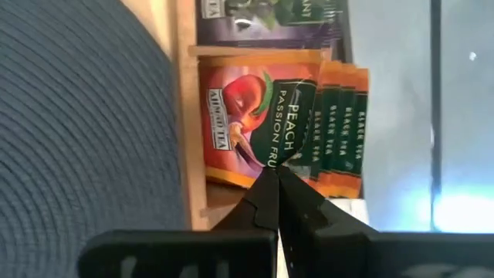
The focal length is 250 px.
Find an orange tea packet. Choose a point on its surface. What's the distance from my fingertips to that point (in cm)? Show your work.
Where the fingertips would meet: at (270, 181), depth ≈ 10.9 cm
Orange tea packet: at (258, 88), depth ≈ 11.5 cm
Ahead = object depth - fingertip depth = 11.5 - 10.9 = 0.6 cm
Right of the fingertips ≈ -0.5 cm
Down from the fingertips ≈ -4.2 cm
Distance = sqrt(ahead^2 + right^2 + down^2) = sqrt(0.6^2 + (-0.5)^2 + (-4.2)^2) = 4.3 cm
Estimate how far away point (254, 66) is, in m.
0.12
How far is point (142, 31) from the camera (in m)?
0.14
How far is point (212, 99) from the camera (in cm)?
12.2
